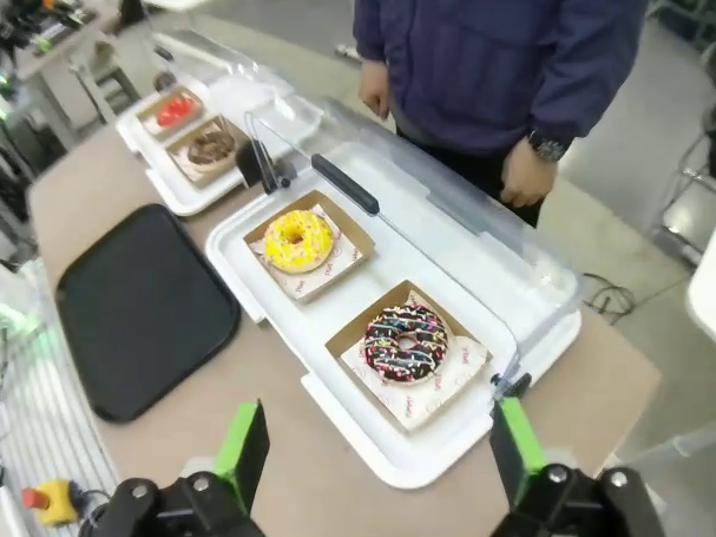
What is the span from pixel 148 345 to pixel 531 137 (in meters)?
0.619

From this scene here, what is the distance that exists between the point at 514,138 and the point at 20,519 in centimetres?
107.4

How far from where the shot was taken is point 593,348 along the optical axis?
424 millimetres

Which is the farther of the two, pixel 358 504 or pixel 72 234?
pixel 72 234

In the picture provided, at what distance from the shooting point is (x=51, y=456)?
1.851ft

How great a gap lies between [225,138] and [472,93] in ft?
1.387

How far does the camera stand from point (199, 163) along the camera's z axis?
0.700 metres

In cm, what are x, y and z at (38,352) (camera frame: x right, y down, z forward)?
(-64.8, 16.4, 69.1)

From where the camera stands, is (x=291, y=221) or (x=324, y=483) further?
(x=291, y=221)

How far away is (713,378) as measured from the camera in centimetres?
96.9

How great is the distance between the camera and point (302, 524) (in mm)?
391

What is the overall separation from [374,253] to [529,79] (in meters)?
0.326

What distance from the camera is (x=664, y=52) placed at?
1.829 meters

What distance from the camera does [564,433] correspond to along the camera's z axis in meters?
0.385

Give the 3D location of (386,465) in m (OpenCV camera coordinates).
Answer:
(0.028, 0.194, 0.394)

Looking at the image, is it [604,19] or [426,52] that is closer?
[604,19]

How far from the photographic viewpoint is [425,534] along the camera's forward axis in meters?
0.359
